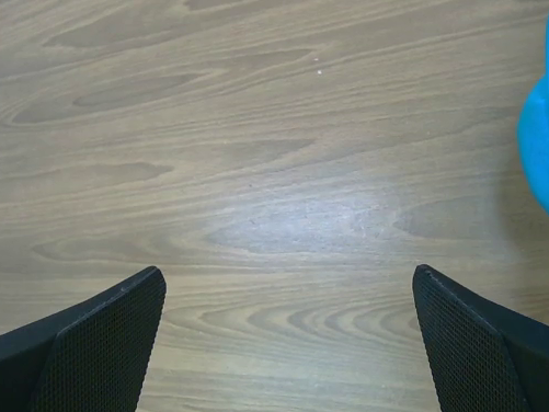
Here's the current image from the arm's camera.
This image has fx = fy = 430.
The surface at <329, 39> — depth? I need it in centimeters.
33.1 centimeters.
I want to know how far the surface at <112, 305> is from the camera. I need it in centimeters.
11.2 centimeters.
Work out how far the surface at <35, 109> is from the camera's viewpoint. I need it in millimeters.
480 millimeters.
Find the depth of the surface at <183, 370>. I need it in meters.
0.361 meters.
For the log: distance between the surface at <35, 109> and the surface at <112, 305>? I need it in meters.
0.445 meters.
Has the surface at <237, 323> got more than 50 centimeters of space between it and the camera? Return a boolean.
False
